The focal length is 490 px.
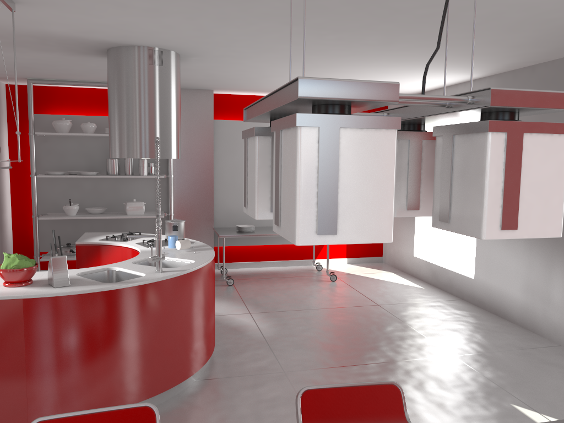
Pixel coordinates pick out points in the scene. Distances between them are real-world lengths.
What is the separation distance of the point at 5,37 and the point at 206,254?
2.37m

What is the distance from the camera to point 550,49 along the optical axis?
4.08 meters

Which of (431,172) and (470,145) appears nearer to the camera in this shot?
(470,145)

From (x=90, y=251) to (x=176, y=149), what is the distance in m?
1.24

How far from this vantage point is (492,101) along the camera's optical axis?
489 millimetres

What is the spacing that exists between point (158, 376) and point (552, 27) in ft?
11.9

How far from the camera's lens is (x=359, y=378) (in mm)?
3729

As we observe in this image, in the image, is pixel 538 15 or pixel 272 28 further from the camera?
pixel 272 28

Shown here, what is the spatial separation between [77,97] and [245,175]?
6.72 meters

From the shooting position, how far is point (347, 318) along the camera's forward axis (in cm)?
516

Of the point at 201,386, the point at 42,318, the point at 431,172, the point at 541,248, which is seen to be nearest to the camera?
the point at 431,172

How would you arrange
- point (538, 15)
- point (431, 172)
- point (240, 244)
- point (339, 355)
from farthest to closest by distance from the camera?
point (240, 244) > point (339, 355) > point (538, 15) > point (431, 172)

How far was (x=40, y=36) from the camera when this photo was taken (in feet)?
12.6

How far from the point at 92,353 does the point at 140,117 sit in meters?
2.10

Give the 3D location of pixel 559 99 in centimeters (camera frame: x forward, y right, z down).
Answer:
(51, 29, -12)

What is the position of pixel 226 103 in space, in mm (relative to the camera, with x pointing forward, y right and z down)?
(7148, -818, -1584)

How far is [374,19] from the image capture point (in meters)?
3.27

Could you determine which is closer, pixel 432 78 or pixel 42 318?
pixel 42 318

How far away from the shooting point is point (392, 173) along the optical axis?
47 cm

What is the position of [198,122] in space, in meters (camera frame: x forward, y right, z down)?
(6.72, -1.16, -1.22)

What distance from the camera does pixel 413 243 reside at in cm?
704

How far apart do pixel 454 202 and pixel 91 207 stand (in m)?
6.62

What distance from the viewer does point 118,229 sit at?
6.68m
